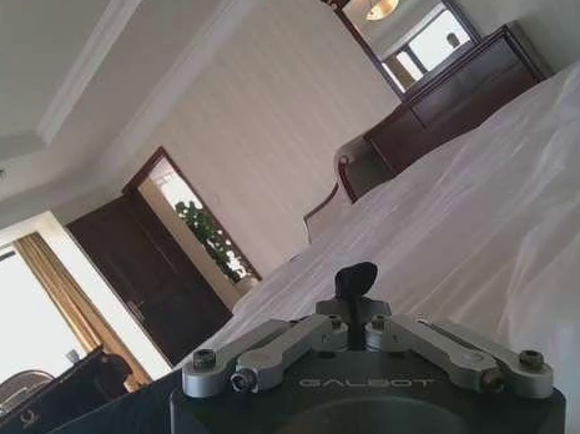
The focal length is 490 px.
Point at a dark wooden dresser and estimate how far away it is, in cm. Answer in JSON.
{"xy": [485, 77], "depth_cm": 293.4}
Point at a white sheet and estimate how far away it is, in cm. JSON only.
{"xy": [565, 230], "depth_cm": 38.9}
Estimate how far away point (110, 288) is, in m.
4.799
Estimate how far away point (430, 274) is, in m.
0.537
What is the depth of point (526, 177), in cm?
60.4
